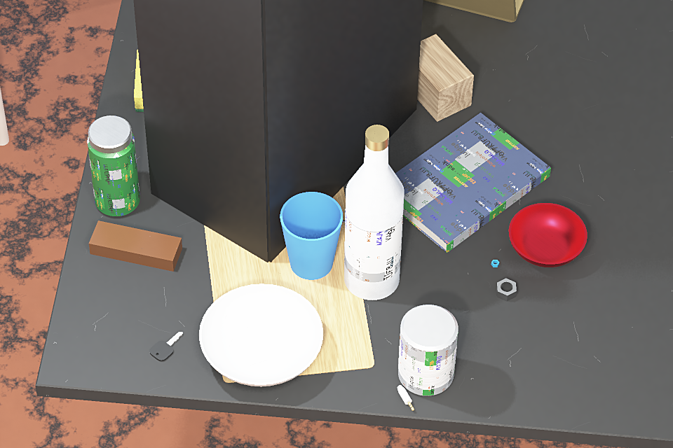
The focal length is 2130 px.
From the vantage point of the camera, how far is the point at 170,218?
2980 millimetres

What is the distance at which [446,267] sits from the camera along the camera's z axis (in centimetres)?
293.1

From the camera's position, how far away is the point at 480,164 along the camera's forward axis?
9.915ft

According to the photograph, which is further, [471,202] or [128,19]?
[128,19]

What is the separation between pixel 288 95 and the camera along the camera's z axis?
2716mm

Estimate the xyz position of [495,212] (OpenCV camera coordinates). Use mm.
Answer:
(222, -16, 2979)

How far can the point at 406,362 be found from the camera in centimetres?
275.5

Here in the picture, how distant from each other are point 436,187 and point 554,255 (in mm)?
194

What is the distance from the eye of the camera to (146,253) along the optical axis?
2912mm

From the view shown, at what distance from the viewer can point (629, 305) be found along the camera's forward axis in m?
2.89

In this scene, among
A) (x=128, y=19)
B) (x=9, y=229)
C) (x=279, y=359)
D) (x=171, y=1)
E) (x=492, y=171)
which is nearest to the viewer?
(x=171, y=1)

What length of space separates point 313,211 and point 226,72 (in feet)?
0.98

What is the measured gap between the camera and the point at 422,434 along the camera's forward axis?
12.590 feet

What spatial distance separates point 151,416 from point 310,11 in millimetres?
1385

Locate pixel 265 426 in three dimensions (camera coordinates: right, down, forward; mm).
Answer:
(-128, 366, 3844)

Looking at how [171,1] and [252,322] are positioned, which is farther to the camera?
[252,322]

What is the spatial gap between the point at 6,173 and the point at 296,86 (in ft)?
5.26

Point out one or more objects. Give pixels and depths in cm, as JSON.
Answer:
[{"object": "bowl", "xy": [547, 234], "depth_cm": 296.3}, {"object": "block", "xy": [135, 246], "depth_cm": 291.9}]
